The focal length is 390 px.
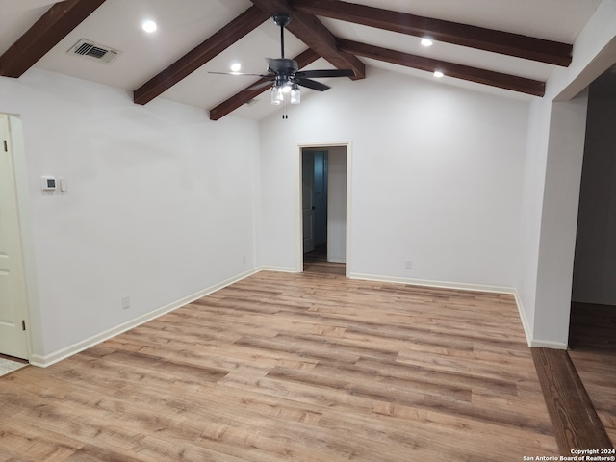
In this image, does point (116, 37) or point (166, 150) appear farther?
point (166, 150)

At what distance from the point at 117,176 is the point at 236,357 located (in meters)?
2.13

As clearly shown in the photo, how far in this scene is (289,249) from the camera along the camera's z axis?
6438 mm

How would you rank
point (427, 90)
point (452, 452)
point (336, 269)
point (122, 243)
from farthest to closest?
point (336, 269)
point (427, 90)
point (122, 243)
point (452, 452)

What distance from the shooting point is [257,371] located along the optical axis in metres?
3.14

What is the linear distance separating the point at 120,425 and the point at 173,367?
30.8 inches

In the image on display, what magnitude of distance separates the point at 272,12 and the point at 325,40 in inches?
35.7

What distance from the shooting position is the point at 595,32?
7.04 feet

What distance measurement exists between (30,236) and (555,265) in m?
4.46

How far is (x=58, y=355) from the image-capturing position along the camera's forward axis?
3.32 m

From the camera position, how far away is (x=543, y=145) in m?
3.59

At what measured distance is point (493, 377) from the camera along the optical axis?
2.98 meters

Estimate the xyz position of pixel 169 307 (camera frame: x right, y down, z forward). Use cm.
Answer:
(-166, 92, 462)

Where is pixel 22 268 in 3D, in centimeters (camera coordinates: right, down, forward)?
(-235, 31, 318)

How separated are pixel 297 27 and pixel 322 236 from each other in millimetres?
5948

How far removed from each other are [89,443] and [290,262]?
4.36 metres

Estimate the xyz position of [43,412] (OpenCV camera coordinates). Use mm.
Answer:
(-1774, 1219, 2588)

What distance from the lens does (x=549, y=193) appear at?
3387mm

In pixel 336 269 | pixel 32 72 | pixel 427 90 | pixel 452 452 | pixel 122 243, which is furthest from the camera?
pixel 336 269

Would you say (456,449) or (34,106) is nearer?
(456,449)

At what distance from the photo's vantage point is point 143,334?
392 cm

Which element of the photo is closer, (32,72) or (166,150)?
(32,72)

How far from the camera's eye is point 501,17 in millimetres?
2586
